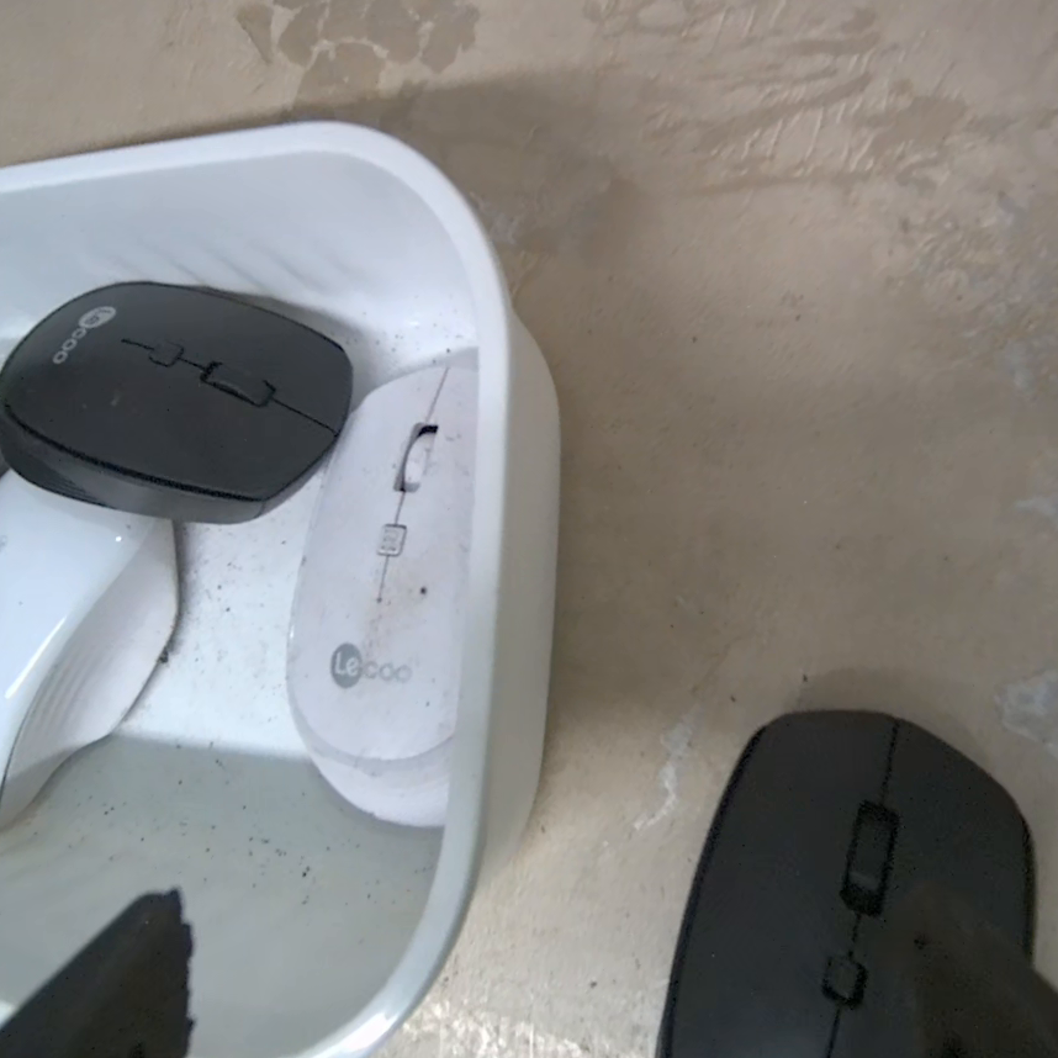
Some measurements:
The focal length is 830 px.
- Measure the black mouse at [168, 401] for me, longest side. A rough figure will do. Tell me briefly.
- It comes to about 9cm.
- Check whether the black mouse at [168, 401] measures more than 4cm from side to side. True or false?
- true
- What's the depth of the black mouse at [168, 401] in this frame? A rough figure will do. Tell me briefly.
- Estimated at 21cm.
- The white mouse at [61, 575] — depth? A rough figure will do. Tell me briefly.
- It's about 22cm away.
